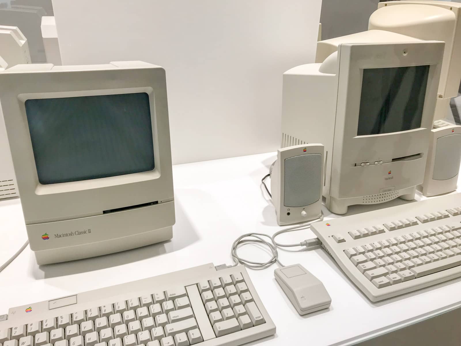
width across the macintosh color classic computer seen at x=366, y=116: 300 mm
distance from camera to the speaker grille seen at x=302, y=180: 1002 mm
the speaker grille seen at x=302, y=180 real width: 72 mm
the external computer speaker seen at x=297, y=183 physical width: 100 mm
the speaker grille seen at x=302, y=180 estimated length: 106 mm
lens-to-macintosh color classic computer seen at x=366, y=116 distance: 993 mm
